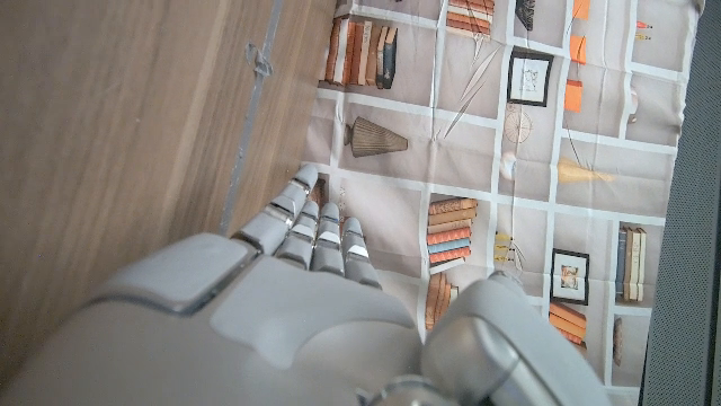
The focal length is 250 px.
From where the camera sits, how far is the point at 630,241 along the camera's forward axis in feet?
1.95

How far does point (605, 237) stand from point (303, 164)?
710 mm

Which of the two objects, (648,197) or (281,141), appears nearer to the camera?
(281,141)

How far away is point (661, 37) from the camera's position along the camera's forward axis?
0.60 meters

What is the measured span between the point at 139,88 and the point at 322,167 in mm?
403

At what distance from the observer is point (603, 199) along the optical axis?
586mm

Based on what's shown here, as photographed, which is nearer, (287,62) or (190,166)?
(190,166)

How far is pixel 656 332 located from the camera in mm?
599

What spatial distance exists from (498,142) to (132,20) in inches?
23.89

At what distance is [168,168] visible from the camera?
0.15 m

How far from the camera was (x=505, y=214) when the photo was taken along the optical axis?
563mm

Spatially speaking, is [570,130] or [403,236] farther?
[570,130]

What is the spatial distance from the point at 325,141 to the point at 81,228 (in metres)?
0.44

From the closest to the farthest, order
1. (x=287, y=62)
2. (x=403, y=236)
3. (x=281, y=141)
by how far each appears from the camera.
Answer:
(x=287, y=62) < (x=281, y=141) < (x=403, y=236)

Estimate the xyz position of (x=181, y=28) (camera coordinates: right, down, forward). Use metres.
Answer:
(-0.104, -0.096, 0.142)

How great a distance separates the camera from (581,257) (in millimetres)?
582

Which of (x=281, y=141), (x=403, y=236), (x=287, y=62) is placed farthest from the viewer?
(x=403, y=236)

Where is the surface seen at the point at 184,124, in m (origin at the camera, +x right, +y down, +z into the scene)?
(-0.115, -0.051, 0.159)

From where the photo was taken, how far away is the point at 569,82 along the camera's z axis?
1.890ft

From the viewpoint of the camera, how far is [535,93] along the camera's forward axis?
569 millimetres

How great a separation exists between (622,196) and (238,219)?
812mm

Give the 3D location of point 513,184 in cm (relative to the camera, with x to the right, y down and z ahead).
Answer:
(33.4, -5.7, 56.5)

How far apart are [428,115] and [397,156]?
0.11 meters
